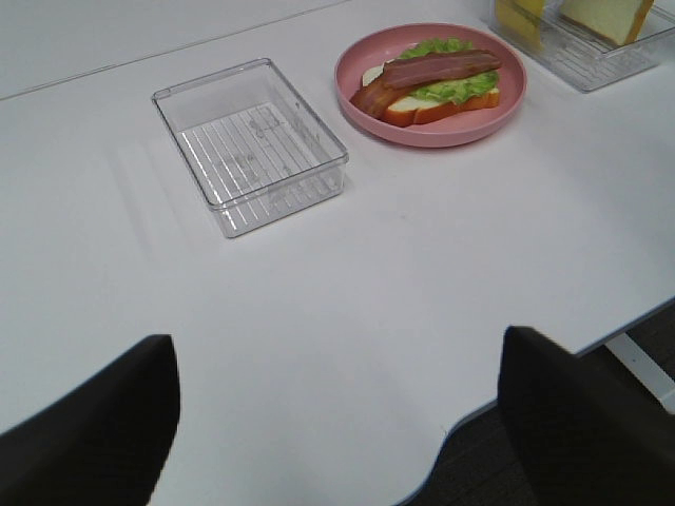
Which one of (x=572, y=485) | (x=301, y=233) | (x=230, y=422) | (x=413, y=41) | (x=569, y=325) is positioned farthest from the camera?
(x=413, y=41)

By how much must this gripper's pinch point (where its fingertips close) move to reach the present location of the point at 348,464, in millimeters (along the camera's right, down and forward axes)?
(8, 120, 219)

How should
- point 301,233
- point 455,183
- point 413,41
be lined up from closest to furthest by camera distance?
point 301,233
point 455,183
point 413,41

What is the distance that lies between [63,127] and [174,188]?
0.580 ft

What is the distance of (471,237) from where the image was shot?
46.0 cm

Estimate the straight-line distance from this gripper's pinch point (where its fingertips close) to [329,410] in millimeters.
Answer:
260

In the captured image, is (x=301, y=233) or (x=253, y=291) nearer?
(x=253, y=291)

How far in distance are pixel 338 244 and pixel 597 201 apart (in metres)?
0.24

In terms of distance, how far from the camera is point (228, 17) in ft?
2.42

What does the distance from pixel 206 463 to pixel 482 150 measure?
384 millimetres

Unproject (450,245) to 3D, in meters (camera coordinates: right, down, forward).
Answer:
(0.101, 0.013, 0.455)

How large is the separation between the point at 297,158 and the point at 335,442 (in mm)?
288

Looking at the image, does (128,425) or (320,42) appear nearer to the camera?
(128,425)

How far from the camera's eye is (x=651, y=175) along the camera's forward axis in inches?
19.81

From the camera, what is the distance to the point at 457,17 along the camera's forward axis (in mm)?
713

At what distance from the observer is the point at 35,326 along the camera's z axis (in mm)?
417

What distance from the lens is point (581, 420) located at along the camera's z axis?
0.284ft

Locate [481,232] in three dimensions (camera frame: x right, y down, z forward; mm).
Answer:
(129, 2, 463)

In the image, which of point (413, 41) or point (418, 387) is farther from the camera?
point (413, 41)

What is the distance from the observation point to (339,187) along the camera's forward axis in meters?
0.49

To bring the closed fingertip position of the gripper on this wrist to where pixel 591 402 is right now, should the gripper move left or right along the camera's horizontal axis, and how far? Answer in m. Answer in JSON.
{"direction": "right", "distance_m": 0.041}

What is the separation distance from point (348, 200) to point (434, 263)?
0.10 m

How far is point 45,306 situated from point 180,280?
10.8cm

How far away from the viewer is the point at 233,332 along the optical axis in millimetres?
406

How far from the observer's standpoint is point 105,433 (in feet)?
0.28

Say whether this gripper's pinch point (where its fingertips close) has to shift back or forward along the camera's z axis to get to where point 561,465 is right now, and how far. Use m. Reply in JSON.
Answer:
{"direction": "back", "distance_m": 0.027}

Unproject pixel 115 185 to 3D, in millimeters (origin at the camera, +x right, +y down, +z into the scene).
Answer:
(-219, -45, 521)
